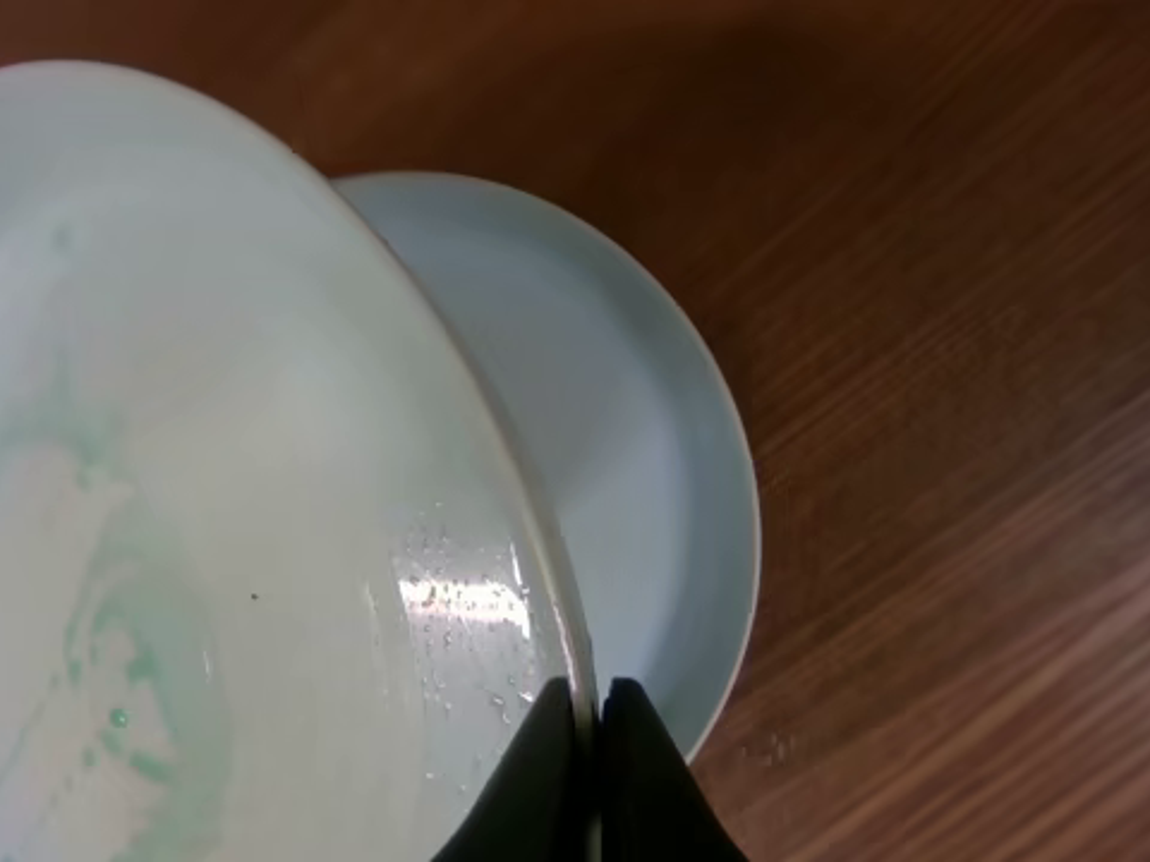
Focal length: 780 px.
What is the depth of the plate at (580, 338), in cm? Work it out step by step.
Physical size ≈ 14.2 cm
Edges: (475, 180), (735, 671)
Apparent size = √((735 - 475)² + (671 - 180)²) = 556 px
Distance = focal length × physical size / apparent size = 780 × 14.2 / 556 = 19.9 cm
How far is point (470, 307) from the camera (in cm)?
20.8
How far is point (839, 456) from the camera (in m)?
0.194
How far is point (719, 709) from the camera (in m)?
0.193
